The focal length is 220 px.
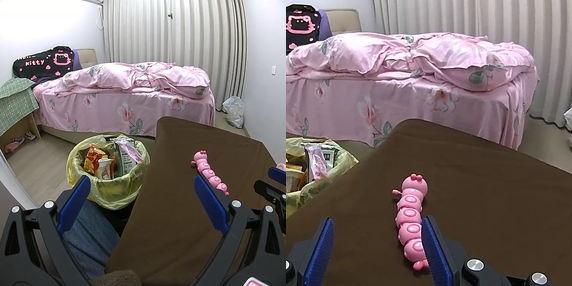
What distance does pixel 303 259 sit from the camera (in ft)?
0.23

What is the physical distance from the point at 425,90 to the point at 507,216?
1.487ft

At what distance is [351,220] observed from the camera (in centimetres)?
28.0

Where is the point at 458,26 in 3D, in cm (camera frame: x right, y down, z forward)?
(38.5, -128.2, 225.6)

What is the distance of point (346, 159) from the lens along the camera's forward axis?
431 millimetres

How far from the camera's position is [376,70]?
747 millimetres

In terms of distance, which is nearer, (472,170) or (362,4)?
(472,170)

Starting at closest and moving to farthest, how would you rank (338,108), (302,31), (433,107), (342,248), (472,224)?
1. (342,248)
2. (472,224)
3. (433,107)
4. (338,108)
5. (302,31)

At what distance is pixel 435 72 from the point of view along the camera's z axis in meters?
0.68

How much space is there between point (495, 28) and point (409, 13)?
1059 millimetres

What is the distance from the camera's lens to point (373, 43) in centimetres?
79.7

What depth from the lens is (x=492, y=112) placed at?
1.984 feet

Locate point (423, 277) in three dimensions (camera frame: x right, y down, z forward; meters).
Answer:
(0.001, 0.151, 0.225)

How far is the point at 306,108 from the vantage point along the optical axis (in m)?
1.04

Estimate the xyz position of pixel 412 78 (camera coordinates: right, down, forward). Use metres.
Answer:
(-0.049, -0.212, 0.722)

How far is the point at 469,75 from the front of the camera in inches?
22.36

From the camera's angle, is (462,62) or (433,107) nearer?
(462,62)

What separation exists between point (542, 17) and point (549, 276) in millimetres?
2276

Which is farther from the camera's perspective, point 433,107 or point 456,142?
point 433,107

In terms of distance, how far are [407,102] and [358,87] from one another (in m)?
0.23

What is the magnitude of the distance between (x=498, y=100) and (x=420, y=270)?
49.9 centimetres

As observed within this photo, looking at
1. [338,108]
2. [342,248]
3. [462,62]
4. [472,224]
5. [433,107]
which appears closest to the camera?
[342,248]

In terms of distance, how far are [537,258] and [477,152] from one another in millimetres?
270
